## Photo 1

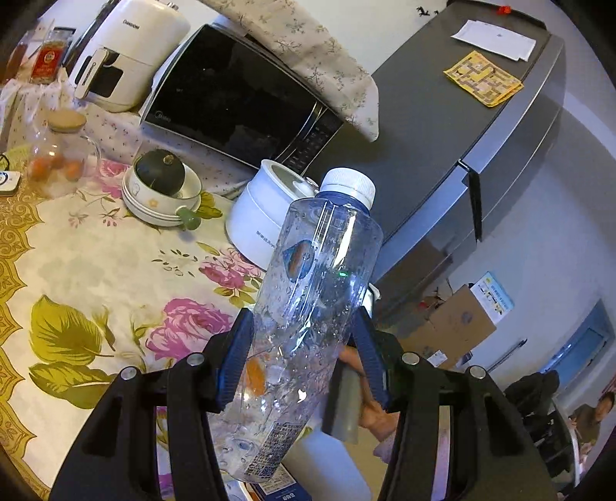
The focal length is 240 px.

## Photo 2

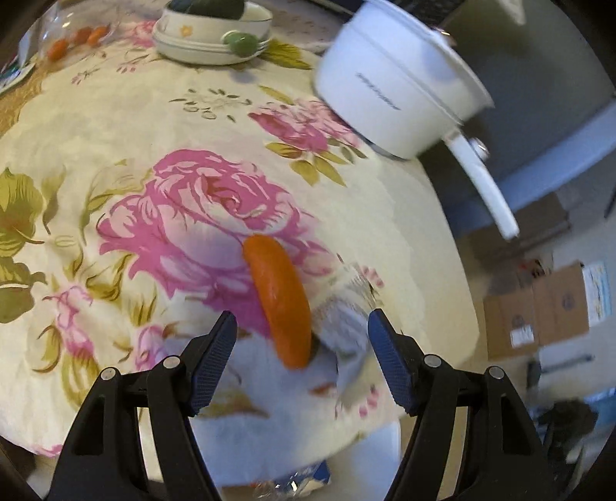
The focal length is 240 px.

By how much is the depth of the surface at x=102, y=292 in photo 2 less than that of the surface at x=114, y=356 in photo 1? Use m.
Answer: 0.080 m.
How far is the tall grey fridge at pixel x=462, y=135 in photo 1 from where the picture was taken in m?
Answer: Around 0.498 m.
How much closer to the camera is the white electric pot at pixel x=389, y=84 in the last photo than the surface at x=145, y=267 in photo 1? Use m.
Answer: 0.104 m.
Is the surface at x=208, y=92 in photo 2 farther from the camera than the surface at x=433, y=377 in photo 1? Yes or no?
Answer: Yes.
